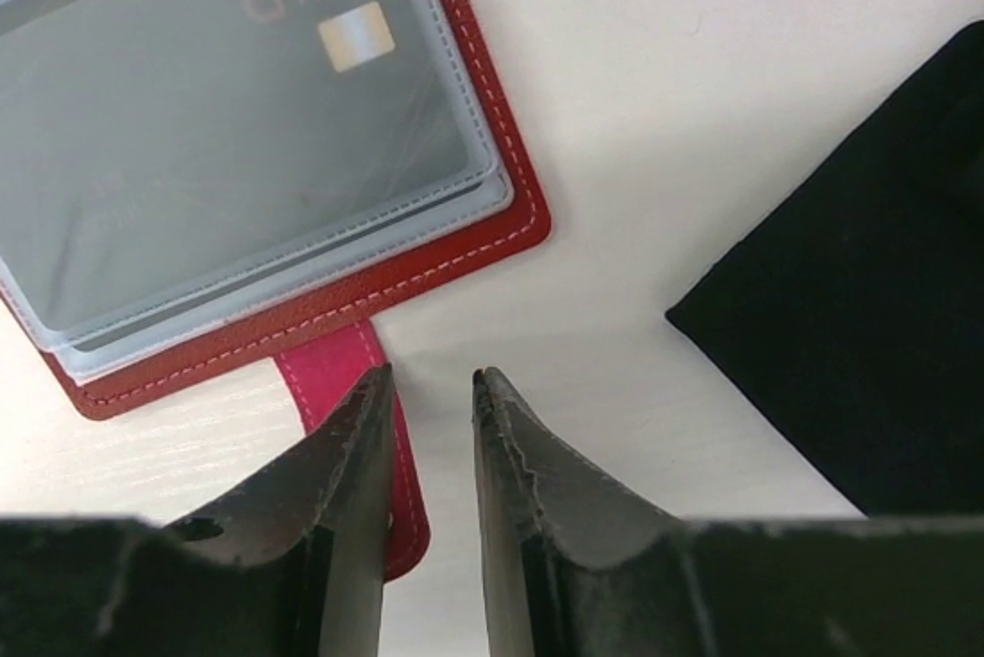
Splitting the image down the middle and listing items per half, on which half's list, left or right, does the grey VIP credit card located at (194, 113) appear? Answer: Left
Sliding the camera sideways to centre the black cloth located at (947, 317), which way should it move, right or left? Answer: Right
